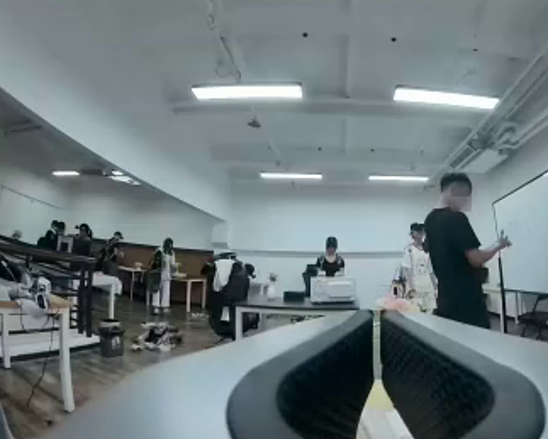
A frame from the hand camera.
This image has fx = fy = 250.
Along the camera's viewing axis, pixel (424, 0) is 1.89 meters out.
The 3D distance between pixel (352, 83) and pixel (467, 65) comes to 1.76 meters.
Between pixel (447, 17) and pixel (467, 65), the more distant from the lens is pixel (467, 65).
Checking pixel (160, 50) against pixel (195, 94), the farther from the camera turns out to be pixel (160, 50).
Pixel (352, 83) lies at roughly 3.36 meters from the camera.
